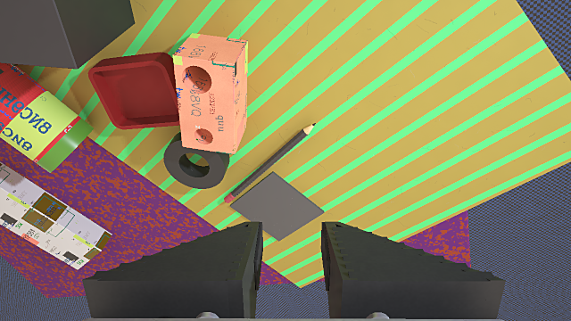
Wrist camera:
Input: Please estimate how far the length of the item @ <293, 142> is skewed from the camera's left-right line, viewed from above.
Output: ~50°
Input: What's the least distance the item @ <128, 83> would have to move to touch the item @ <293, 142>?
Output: ~0.09 meters
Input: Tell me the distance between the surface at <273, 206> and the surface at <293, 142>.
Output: ~0.10 meters
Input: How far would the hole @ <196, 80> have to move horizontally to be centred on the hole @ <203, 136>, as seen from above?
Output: ~0.05 meters
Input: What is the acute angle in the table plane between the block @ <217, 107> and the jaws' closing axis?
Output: ~85°
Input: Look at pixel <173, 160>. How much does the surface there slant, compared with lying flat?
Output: ~0°
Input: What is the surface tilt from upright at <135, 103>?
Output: ~90°
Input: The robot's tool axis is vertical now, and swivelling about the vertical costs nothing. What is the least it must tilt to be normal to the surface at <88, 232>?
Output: ~90°
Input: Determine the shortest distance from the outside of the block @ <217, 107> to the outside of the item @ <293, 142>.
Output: ~0.04 meters
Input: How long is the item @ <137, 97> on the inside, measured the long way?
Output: ~0.07 meters
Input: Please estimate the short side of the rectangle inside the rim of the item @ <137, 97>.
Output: ~0.06 meters
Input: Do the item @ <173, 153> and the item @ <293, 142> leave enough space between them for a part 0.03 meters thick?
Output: no
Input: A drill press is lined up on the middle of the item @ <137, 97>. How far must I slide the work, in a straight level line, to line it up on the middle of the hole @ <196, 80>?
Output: ~0.08 meters
